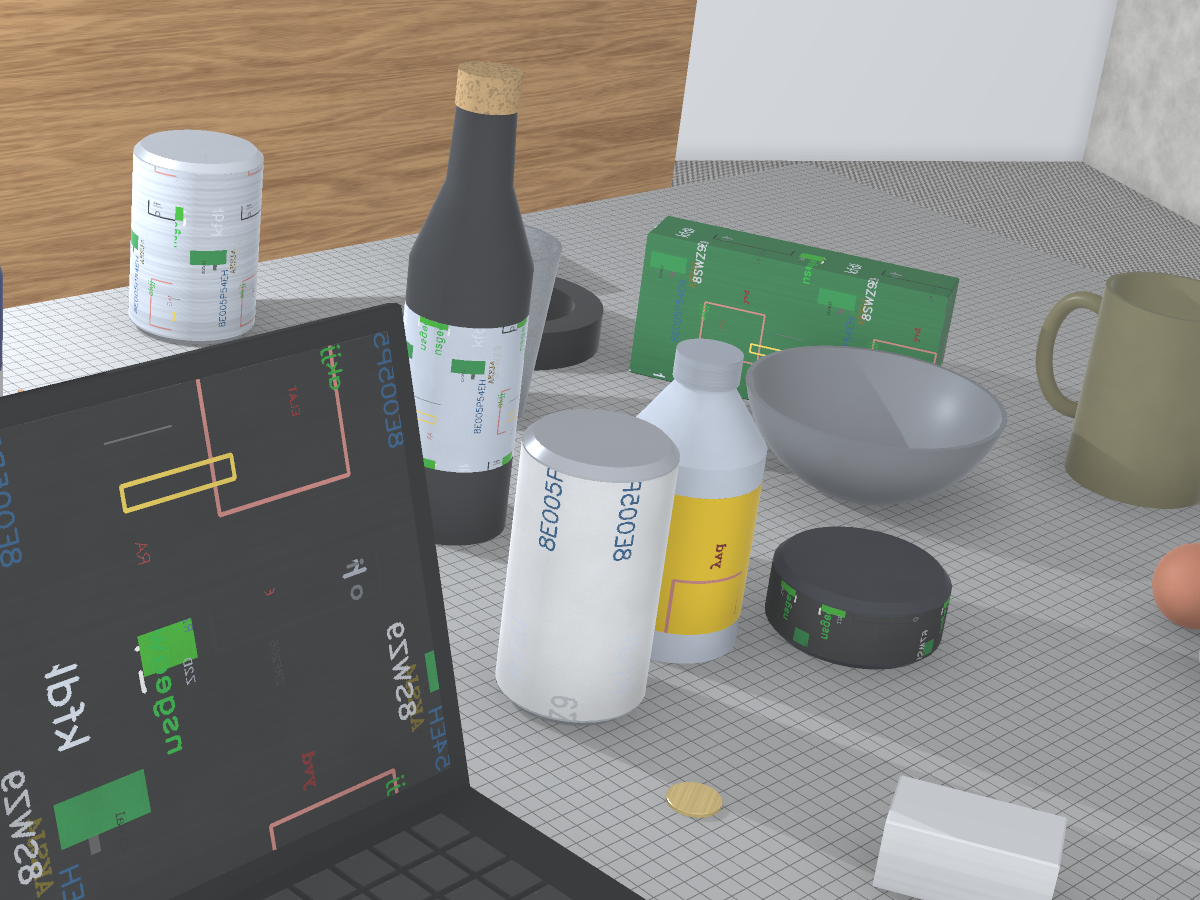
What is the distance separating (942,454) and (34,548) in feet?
1.794

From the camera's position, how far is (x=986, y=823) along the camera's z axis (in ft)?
2.647

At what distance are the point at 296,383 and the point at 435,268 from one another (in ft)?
0.785

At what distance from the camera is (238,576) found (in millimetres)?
737

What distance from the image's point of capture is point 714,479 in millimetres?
917

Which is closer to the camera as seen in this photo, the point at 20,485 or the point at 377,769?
the point at 20,485

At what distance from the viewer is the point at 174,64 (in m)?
1.451

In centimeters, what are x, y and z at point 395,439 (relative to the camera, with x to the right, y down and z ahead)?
(-7.7, -0.4, 78.7)

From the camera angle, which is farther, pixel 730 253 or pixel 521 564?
pixel 730 253

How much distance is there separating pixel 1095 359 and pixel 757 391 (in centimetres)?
19.2

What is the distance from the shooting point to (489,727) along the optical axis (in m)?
0.885

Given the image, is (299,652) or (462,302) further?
(462,302)

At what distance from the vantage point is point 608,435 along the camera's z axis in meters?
0.874

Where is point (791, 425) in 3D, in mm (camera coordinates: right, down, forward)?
(100, -13, 1097)

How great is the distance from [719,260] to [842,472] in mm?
186

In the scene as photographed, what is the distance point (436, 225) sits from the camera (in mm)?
983

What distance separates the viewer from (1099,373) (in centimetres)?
117.3
